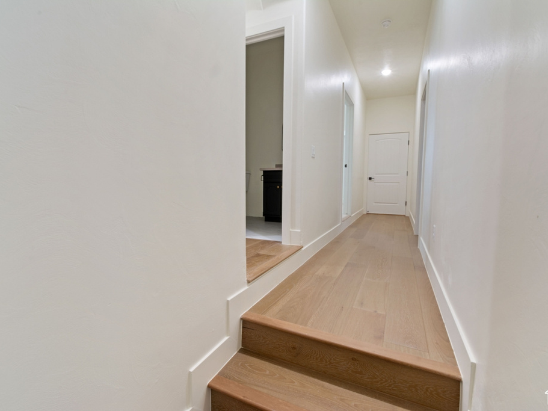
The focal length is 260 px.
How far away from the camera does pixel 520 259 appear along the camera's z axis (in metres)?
0.68

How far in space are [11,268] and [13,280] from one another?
3 cm

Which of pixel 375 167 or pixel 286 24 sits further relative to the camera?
pixel 375 167

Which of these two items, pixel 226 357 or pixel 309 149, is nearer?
pixel 226 357

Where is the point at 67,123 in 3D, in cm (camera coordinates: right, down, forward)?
(-50, -20, 62)

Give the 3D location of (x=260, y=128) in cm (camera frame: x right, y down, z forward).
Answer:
(-23, -121, 415)

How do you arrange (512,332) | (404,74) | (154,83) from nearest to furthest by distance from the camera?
(512,332), (154,83), (404,74)

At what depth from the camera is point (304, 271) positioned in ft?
7.29

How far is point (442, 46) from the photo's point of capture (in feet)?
6.91

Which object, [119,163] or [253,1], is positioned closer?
[119,163]

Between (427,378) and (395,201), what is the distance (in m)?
5.63

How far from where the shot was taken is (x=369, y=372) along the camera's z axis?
119 centimetres

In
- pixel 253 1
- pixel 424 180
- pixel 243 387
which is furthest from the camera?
pixel 424 180

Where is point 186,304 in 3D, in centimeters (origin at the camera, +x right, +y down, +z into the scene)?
(-35, 39, 103)

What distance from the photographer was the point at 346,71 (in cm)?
397

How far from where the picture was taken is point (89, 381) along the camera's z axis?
679 millimetres

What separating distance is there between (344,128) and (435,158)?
1.99 m

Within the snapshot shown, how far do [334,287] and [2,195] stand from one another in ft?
5.93

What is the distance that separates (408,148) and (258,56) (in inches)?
157

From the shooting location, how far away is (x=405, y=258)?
106 inches

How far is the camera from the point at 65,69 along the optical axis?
61 centimetres

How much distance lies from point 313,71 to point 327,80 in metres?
0.56

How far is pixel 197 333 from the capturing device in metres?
1.10
